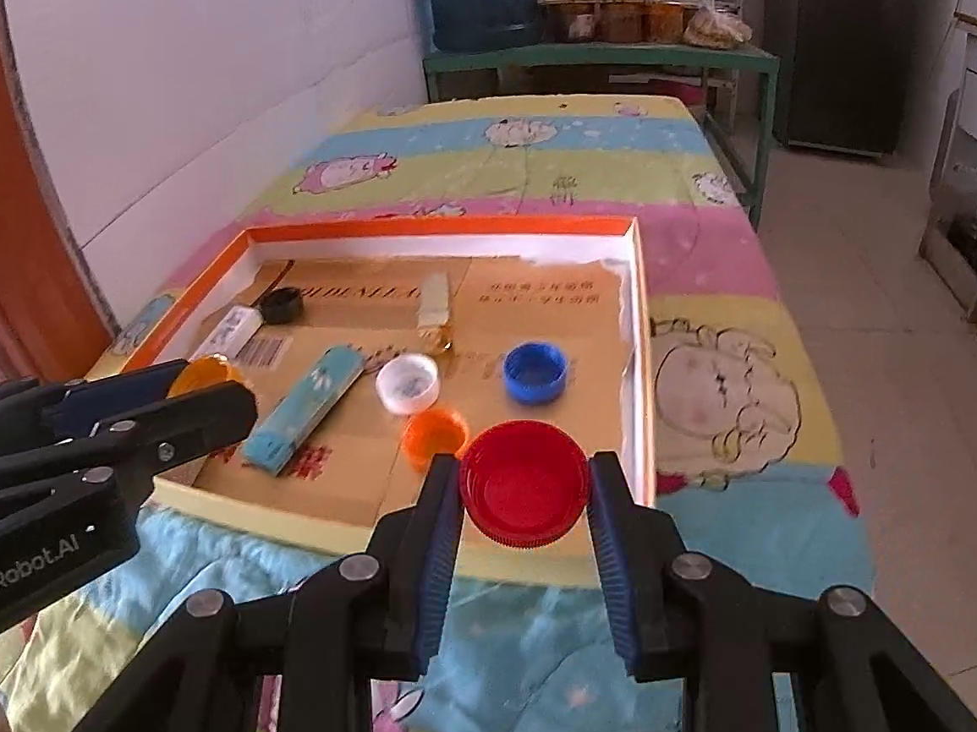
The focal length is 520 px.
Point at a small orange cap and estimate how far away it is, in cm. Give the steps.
Pixel: (434, 433)
Opposite edges: (403, 452), (465, 420)
Apparent size = sqrt((465 - 403)^2 + (452 - 420)^2) = 70 px
Real size: about 3.2 cm
Depth = focal length * real size / apparent size = 520 * 3.2 / 70 = 23.8 cm
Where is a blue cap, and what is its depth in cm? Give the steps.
Pixel: (535, 371)
Opposite edges: (502, 374), (567, 374)
Apparent size = 567 - 502 = 65 px
Real size: about 3.2 cm
Depth = focal length * real size / apparent size = 520 * 3.2 / 65 = 25.6 cm
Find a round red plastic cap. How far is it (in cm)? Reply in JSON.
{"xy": [525, 488], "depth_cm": 12.1}
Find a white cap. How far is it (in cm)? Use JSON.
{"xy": [407, 384], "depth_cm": 25.2}
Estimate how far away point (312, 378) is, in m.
0.252
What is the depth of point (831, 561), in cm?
17.1
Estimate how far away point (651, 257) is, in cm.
34.8
